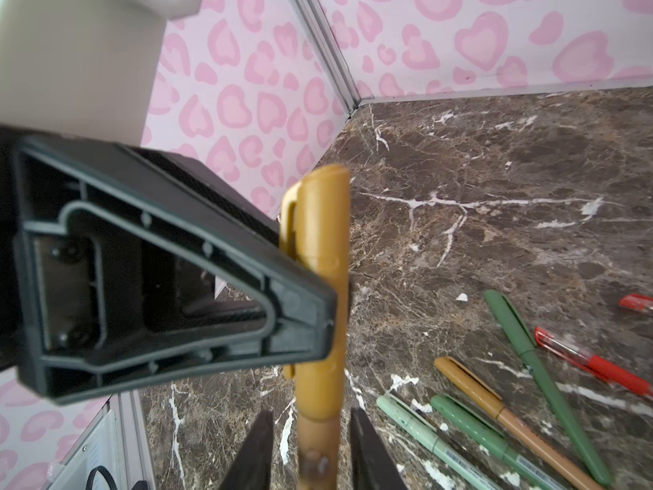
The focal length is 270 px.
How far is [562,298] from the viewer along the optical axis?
0.838 feet

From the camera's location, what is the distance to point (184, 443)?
14.92 inches

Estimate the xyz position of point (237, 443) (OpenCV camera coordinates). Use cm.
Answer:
(-11.3, 23.3, 33.8)

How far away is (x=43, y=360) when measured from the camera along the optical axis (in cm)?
6.6

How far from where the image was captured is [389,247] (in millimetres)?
375

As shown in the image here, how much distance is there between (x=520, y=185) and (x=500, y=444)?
0.25 meters

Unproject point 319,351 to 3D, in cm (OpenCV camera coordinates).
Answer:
(-0.2, 2.3, 6.4)

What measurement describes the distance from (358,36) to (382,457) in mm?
636

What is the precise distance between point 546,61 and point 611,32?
0.06 m

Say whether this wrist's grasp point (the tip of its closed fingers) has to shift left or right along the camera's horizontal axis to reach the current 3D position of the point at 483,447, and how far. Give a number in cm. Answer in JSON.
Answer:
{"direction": "right", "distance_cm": 13.2}

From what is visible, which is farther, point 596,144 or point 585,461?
point 596,144

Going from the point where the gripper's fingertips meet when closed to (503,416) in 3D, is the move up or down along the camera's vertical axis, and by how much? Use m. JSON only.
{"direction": "down", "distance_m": 0.075}

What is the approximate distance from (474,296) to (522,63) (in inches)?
13.17

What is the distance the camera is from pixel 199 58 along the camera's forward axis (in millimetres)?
464

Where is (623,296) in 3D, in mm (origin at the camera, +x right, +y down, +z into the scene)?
(238, 39, 237)

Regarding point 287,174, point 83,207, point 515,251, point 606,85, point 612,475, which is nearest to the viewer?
point 83,207

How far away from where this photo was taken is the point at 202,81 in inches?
18.72

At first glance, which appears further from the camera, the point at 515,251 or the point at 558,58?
the point at 558,58

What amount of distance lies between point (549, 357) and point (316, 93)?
1.951 ft

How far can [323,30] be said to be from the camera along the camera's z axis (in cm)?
55.3

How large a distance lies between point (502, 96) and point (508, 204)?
0.608ft

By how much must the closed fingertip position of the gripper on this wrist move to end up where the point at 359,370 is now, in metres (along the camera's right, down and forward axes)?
(0.043, 0.081, 0.217)

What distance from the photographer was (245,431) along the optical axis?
13.41 inches

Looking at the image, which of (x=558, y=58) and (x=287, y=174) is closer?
(x=558, y=58)

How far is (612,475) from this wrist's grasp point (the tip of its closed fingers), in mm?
237

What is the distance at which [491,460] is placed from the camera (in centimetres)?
22.4

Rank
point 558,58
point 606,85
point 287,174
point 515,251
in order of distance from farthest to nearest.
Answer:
point 287,174, point 558,58, point 606,85, point 515,251
